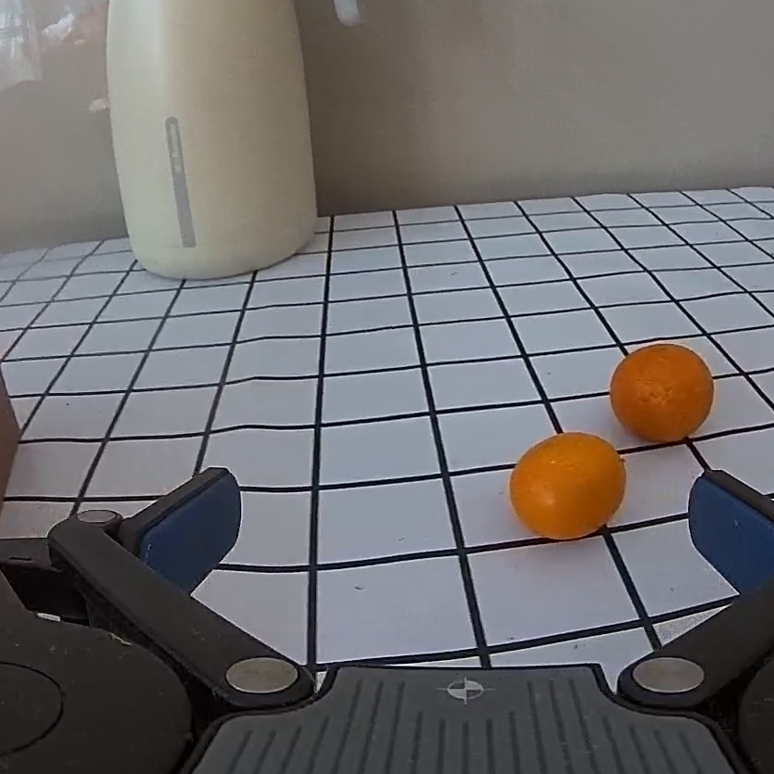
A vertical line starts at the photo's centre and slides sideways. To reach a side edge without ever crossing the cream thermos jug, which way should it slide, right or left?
Right
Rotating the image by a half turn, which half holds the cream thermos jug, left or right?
Right
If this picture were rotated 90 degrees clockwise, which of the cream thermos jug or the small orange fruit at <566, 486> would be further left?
The small orange fruit
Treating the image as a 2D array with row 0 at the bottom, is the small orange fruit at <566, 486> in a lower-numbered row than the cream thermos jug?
Yes
